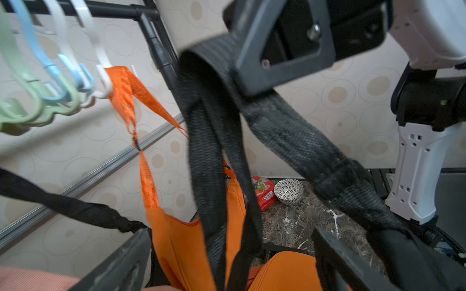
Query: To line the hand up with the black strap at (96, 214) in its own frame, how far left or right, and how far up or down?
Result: 214 mm to the left / 121 mm down
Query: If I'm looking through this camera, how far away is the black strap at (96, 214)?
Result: 258 mm
